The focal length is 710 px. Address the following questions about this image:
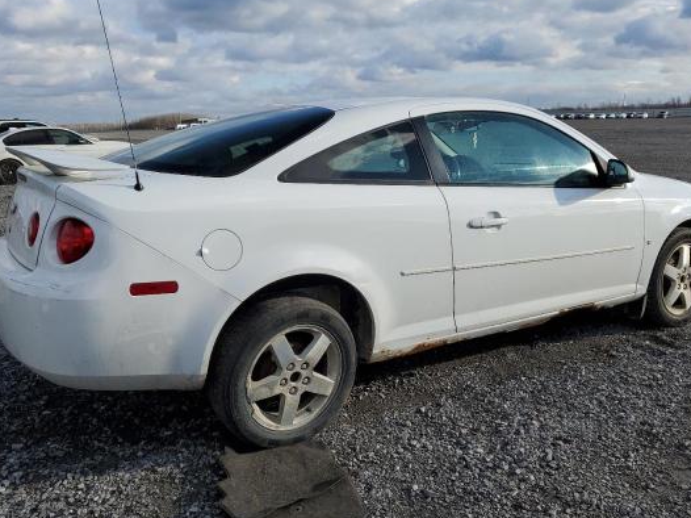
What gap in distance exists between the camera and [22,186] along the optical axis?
358cm

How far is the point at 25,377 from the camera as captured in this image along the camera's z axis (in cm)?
411

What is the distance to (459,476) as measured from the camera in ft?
10.1

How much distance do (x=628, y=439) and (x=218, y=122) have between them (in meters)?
2.82

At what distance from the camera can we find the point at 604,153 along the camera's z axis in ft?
14.9

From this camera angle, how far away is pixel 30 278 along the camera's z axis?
301 cm

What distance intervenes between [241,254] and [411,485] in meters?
1.22

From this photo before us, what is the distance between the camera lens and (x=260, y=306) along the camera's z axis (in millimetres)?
3130

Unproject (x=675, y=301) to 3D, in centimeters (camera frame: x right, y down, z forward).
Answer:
(232, 30, 499)

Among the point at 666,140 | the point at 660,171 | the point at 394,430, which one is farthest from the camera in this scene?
the point at 666,140

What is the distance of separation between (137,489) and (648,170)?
17.6 m

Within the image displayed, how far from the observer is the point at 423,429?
3.52 metres

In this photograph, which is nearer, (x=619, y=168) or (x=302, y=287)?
(x=302, y=287)

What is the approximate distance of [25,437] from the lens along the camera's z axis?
11.2 feet

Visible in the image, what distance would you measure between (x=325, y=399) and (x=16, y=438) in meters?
1.48

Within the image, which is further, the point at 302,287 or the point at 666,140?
the point at 666,140

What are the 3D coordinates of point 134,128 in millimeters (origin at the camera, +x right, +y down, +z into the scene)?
(-21180, -13130, 71846)

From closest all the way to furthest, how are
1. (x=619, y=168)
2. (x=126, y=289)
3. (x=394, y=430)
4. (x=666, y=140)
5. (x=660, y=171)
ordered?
(x=126, y=289)
(x=394, y=430)
(x=619, y=168)
(x=660, y=171)
(x=666, y=140)

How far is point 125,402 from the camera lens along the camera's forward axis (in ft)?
12.4

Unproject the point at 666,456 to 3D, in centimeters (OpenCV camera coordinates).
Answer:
(146, 90, 324)

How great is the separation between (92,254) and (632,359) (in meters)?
3.28

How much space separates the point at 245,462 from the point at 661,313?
125 inches
